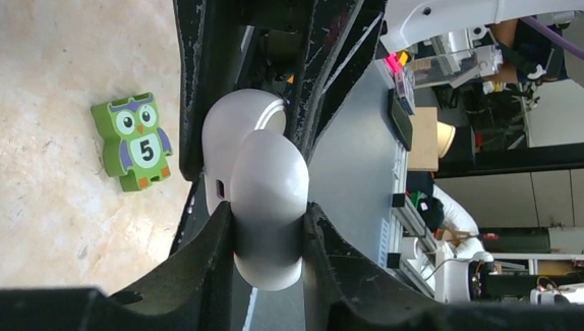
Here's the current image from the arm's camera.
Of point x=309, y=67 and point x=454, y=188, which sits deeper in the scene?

Point x=454, y=188

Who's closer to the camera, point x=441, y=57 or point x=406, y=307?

Point x=406, y=307

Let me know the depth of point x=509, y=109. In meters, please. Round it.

About 5.67 meters

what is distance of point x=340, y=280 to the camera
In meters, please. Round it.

About 0.08 meters

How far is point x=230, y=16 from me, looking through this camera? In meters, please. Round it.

About 0.16 meters

